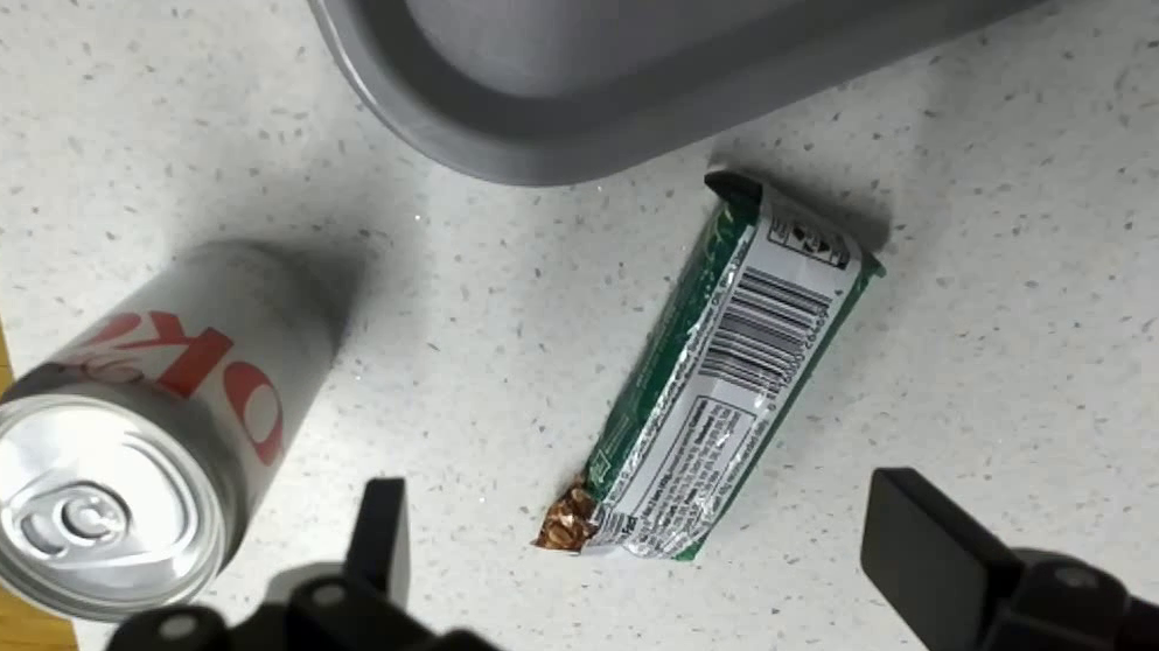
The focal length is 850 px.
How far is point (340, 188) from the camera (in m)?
0.243
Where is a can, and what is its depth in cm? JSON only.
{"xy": [160, 432], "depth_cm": 15.9}
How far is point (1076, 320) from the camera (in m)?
0.247
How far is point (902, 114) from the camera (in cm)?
22.6
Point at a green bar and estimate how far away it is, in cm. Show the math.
Location: (713, 386)
Endpoints: (639, 557), (802, 204)
Apparent size = sqrt((802 - 639)**2 + (557 - 204)**2) = 389 px
Actual size ~ 11.9 cm
Depth = focal length * actual size / apparent size = 850 * 11.9 / 389 = 26.0 cm
